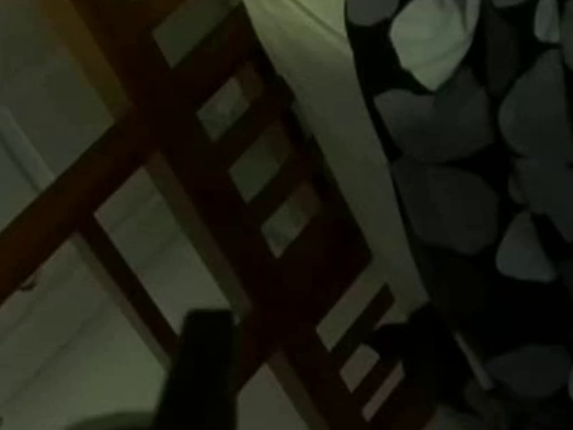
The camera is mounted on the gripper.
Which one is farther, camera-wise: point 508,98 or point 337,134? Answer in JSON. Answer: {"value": "point 337,134"}
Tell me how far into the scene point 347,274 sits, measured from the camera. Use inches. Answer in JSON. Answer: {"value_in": 56.3}
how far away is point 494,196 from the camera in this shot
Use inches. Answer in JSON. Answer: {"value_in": 36.7}
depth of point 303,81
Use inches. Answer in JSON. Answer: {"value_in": 43.9}
